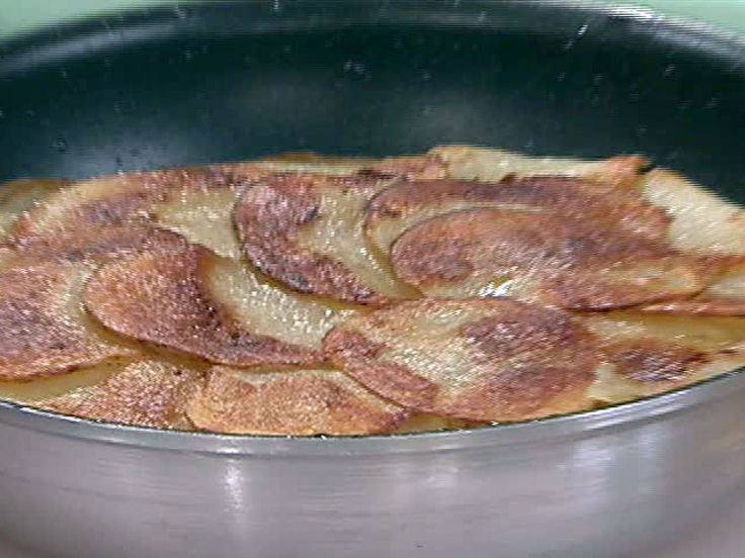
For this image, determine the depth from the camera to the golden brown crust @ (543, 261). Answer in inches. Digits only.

19.8

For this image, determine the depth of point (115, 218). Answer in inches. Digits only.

20.8

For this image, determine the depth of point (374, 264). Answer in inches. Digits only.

19.9

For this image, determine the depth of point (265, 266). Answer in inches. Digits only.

19.6

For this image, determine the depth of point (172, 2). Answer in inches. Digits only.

22.3

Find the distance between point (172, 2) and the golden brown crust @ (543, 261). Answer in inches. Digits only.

5.7

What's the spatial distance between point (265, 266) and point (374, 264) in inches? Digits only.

1.2

